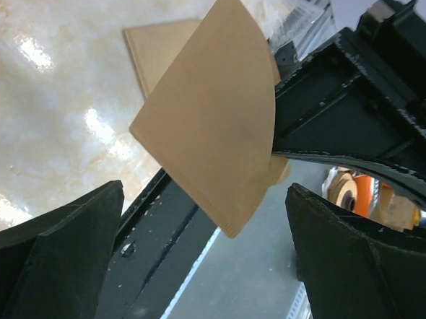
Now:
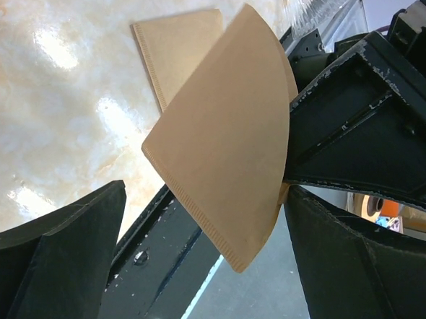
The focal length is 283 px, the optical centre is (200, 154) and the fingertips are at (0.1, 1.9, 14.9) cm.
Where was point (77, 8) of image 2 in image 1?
[74, 13]
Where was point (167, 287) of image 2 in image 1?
[153, 279]
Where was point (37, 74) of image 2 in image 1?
[36, 72]
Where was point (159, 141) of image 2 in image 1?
[147, 124]
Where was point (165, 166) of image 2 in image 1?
[157, 147]
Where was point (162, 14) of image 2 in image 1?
[151, 22]
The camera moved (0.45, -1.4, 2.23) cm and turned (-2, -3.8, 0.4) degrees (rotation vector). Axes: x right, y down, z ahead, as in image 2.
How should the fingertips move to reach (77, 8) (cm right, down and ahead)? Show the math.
Same point in image 1: (74, 13)
Lens distortion: small
With the camera's turn undone = (74, 13) rotated by (2, 3.8, -0.4) degrees = (93, 5)
Parallax in x = 93 - 77 = 16 px
Pixels from centre = 93 - 200 = -107 px
Depth = (focal length · move right - pixels from centre · move ahead) / parallax = (283 · 0.45 - (-107) · 2.23) / 16 = (127.35 - (-238.61)) / 16 = 365.96 / 16 = 22.9 cm
Right of the camera ≈ -10.1 cm
Down from the camera ≈ -12.0 cm
Offset = (right, down, depth) - fingertips = (-10.1, -12.0, 22.9) - (0.1, 1.9, 14.9) = (-10.2, -13.9, 8.0) cm
Is that point where the fingertips would close? no
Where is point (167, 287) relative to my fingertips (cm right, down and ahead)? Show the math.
Same point in image 1: (153, 279)
Lens distortion: small
With the camera's turn undone = (153, 279) rotated by (2, 3.8, -0.4) degrees = (173, 267)
Parallax in y = 267 - 287 = -20 px
Pixels from centre = 267 - 154 = 113 px
Depth = (focal length · move down - pixels from centre · move ahead) / parallax = (283 · (-1.4) - 113 · 2.23) / (-20) = (-396.2 - 251.99) / (-20) = -648.19 / (-20) = 32.4 cm
Right of the camera ≈ -3.8 cm
Down from the camera ≈ 15.4 cm
Offset = (right, down, depth) - fingertips = (-3.8, 15.4, 32.4) - (0.1, 1.9, 14.9) = (-3.9, 13.5, 17.5) cm
Is that point where the fingertips would close? no
